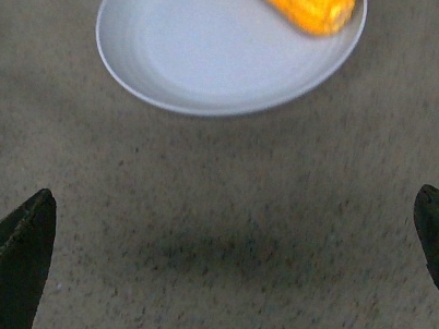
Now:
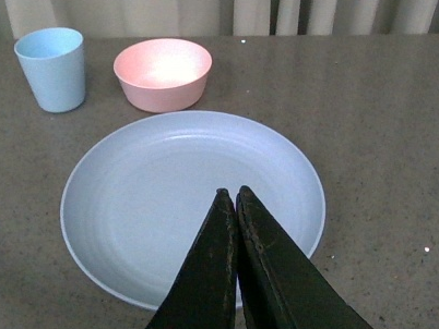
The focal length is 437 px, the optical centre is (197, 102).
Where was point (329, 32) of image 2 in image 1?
out of view
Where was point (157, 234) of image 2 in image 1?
[195, 52]
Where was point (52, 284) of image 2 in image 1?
[102, 106]
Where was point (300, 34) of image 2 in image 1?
out of view
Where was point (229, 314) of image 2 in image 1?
on the gripper
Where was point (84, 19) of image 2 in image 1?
out of view
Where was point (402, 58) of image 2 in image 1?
out of view
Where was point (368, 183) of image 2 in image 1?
out of view
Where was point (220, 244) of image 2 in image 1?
on the gripper
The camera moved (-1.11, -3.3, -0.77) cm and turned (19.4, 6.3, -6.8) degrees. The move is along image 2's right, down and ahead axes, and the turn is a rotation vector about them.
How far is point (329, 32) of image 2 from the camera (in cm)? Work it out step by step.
In image 1: out of view, so can't triangulate
Depth by eye ≈ 70.1 cm
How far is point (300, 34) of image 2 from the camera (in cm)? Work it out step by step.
In image 1: out of view, so can't triangulate
Depth by eye ≈ 71.0 cm
